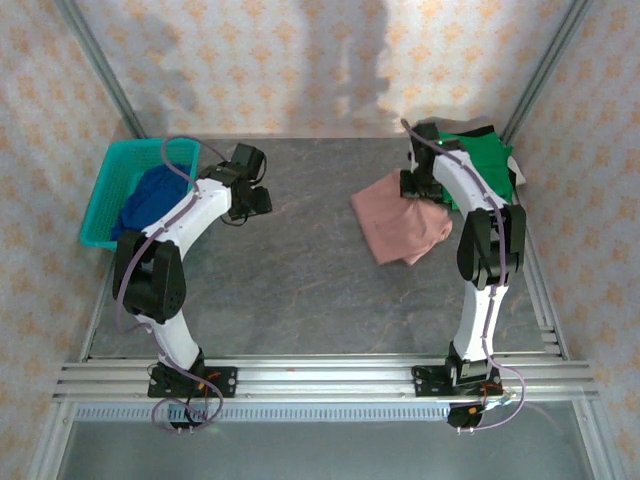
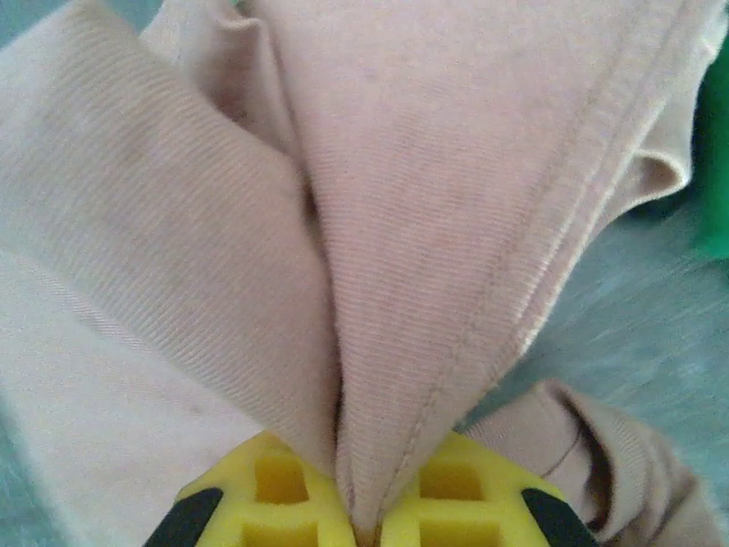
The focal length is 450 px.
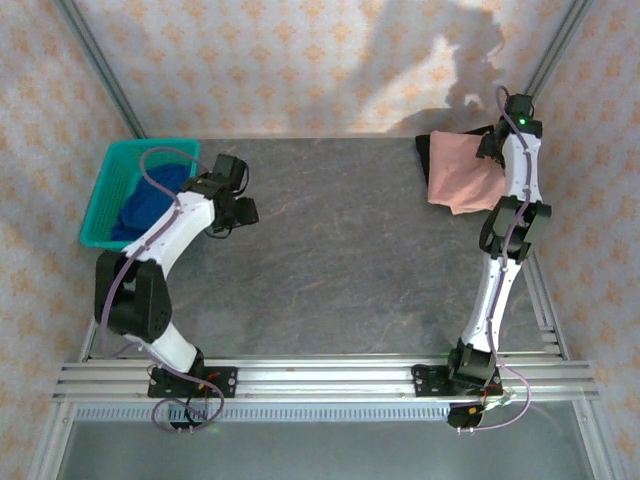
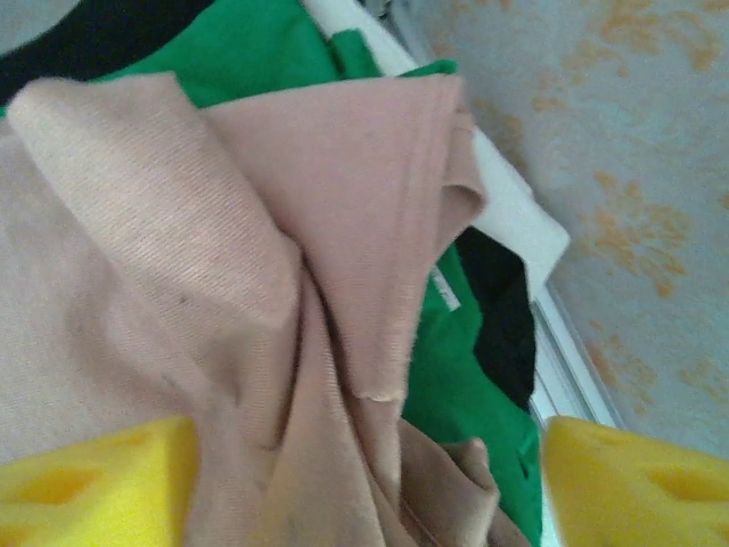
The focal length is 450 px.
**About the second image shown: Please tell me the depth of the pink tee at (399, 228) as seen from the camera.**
6.3 centimeters

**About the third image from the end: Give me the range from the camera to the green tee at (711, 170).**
13.6 centimeters

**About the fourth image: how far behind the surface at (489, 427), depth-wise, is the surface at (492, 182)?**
5.0 centimeters

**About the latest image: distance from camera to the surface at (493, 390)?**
15.7 centimeters

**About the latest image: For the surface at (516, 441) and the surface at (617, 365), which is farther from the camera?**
the surface at (617, 365)

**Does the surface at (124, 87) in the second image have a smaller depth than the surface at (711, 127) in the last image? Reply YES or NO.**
YES

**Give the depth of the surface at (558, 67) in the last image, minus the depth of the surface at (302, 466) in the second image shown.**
10.8 centimeters

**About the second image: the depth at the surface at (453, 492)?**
7.1 centimeters

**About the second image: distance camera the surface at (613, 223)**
17.0 centimeters

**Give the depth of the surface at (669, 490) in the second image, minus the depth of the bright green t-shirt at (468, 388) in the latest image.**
2.9 centimeters

